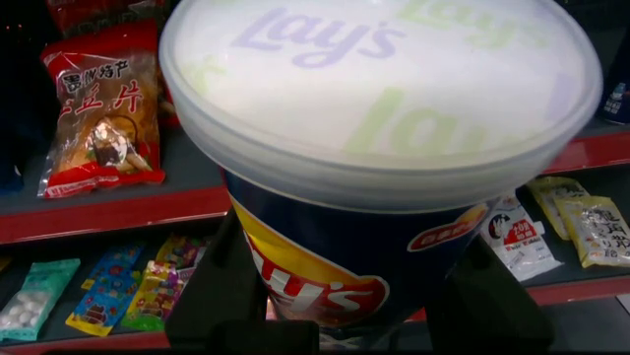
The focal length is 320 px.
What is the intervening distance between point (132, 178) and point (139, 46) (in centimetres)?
21.2

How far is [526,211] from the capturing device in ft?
2.474

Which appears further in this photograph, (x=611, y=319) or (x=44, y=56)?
(x=611, y=319)

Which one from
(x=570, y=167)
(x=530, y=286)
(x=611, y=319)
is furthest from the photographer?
(x=611, y=319)

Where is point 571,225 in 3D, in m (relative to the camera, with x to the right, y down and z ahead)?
(0.591, 0.093, 0.752)

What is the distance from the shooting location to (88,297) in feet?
2.579

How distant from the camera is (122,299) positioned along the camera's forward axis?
779 mm

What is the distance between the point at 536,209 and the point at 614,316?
533mm

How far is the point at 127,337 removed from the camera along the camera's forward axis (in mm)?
709

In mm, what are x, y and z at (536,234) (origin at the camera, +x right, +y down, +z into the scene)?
(495, 111, 728)

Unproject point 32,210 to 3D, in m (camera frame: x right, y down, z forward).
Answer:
(-0.395, 0.034, 0.433)

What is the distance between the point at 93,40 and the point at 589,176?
3.765 feet

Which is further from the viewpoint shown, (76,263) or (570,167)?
(76,263)

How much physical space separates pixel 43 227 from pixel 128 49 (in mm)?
283

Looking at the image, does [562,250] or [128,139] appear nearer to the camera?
[128,139]

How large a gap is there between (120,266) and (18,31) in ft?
1.847

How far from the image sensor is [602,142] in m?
0.387

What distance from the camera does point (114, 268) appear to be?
0.835m

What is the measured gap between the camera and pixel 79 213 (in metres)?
0.432

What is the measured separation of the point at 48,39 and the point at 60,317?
2.059 feet

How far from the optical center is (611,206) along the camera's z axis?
2.573 ft

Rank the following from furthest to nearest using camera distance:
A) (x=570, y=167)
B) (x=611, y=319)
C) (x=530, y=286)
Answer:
(x=611, y=319)
(x=530, y=286)
(x=570, y=167)

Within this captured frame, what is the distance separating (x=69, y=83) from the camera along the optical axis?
489 millimetres
